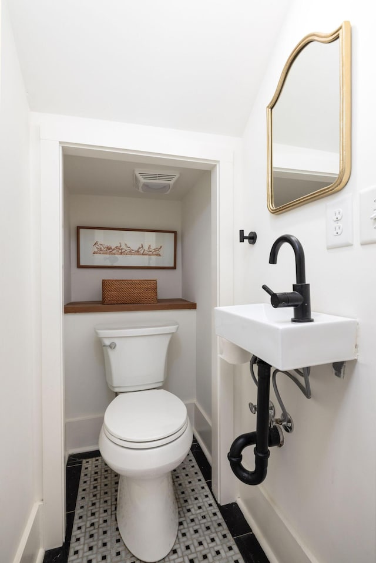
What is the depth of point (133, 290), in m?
1.962
